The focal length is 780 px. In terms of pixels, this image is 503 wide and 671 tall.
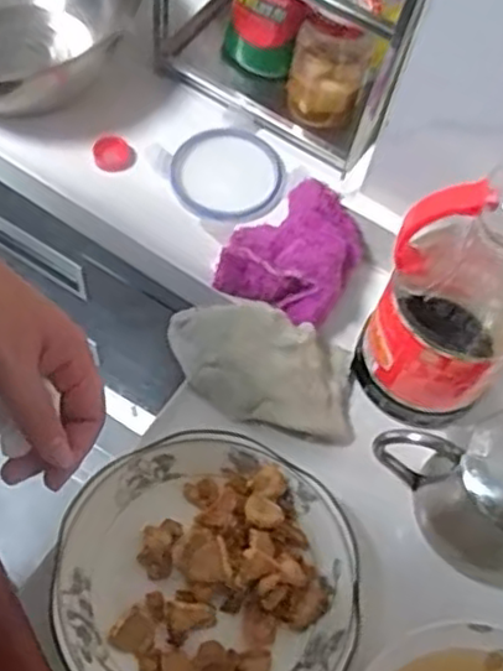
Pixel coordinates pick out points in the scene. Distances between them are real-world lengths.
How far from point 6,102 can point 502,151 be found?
419 millimetres

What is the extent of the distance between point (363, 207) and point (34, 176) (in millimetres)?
293

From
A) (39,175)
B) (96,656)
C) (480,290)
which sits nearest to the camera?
(96,656)

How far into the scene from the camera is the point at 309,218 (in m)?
0.634

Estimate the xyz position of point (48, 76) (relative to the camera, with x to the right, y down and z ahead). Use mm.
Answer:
(-178, -226, 674)

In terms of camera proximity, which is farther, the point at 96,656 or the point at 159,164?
the point at 159,164

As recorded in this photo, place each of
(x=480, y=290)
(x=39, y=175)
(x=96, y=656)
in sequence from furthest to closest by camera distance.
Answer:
(x=39, y=175)
(x=480, y=290)
(x=96, y=656)

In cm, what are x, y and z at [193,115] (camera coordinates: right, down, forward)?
(-5.6, -20.5, 73.0)

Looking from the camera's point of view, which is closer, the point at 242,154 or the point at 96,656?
the point at 96,656

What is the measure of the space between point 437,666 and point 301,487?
0.146 m

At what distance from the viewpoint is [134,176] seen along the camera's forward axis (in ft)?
2.296

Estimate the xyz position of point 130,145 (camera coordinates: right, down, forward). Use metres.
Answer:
(-0.113, -0.175, 0.716)

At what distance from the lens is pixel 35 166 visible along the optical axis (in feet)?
2.276

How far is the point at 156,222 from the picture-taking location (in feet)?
2.228

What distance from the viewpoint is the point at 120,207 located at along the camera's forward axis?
685 millimetres

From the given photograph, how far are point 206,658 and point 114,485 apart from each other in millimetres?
131

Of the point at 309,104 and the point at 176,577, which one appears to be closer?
the point at 176,577

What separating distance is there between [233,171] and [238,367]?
0.237 metres

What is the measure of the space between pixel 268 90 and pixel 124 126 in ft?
0.487

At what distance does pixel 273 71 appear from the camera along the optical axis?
753 mm

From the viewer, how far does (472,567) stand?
55.0 cm

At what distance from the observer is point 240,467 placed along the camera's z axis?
0.554 metres

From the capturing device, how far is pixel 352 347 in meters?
0.632
